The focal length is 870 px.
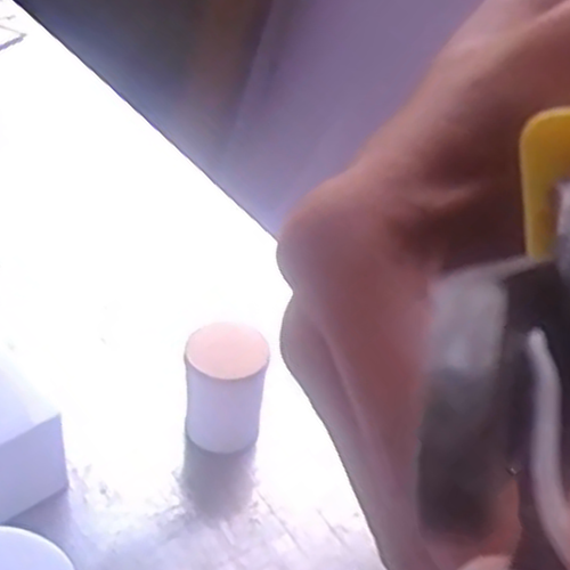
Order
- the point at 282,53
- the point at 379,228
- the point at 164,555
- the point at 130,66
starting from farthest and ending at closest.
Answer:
the point at 130,66
the point at 282,53
the point at 164,555
the point at 379,228

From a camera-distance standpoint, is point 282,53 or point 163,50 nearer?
point 282,53

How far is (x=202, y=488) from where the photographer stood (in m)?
0.34

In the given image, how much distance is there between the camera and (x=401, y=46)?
1.33 m

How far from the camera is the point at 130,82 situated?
54.17 inches

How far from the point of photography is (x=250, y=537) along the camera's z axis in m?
0.32

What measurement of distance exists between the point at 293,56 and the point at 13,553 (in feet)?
3.58

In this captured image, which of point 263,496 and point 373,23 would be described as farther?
point 373,23

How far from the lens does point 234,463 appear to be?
0.35m

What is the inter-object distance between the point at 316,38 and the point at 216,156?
23.1 centimetres

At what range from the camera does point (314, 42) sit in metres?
1.27

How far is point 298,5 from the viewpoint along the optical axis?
4.031 ft

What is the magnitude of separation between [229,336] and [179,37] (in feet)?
4.00

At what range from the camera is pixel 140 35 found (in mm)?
1438

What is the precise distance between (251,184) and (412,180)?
47.06 inches

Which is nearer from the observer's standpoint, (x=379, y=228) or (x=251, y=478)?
(x=379, y=228)

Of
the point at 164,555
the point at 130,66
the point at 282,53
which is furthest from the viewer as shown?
the point at 130,66

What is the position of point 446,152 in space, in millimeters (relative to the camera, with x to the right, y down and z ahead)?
(28, -23, 149)

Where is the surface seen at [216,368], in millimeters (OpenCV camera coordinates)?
(-26, 31, 325)

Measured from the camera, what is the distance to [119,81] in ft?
4.46

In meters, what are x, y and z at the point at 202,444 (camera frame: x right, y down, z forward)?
(-0.034, 0.064, 0.353)

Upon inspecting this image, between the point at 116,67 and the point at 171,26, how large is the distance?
0.15 m

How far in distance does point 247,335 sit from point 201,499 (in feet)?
0.21
